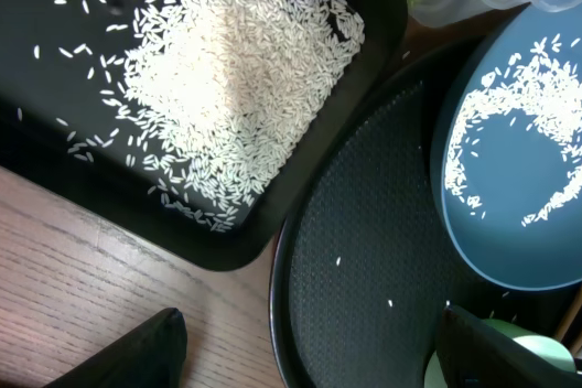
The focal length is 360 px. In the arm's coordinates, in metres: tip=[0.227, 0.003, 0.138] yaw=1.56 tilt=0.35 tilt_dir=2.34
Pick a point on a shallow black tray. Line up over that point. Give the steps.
Shallow black tray: at (23, 143)
Going straight down, the gripper lands at: (254, 206)
Error right in the picture ≈ -0.123 m
Error up in the picture ≈ 0.042 m
Picture right, in the arm's axes = (cos(yaw), sin(yaw)) = (cos(1.56), sin(1.56)) = (0.011, 1.000)
Picture up, in the arm's axes = (-sin(yaw), cos(yaw)) = (-1.000, 0.011)
Move = error right × picture right + error up × picture up = -0.123 × (0.011, 1.000) + 0.042 × (-1.000, 0.011) = (-0.043, -0.123) m
Target = tip + move = (0.227, 0.003) + (-0.043, -0.123) = (0.184, -0.120) m
Length of the move = √((-0.043)² + (-0.123)²) = 0.130 m
Lined up already (within 0.02 m)? 0.130 ≥ 0.02, so no
